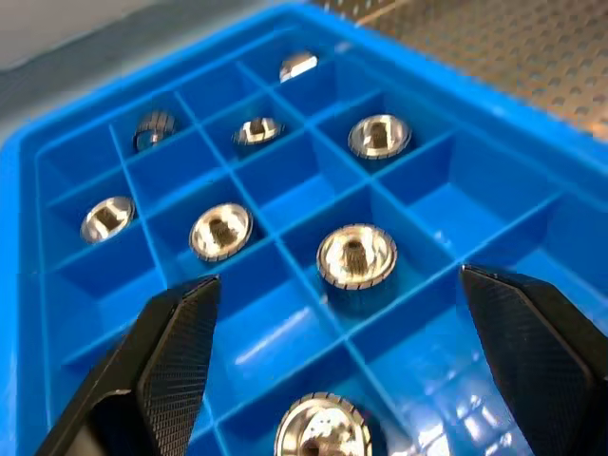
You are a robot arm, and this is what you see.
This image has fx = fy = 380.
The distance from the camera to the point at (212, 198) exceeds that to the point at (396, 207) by 4.0 centimeters.
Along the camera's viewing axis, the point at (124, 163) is 22.2 centimeters out.
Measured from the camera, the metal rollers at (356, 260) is 16.1 centimeters away.
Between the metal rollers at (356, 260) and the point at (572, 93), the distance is 20.3 centimeters.
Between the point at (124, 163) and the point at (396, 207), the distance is 16.2 centimeters.
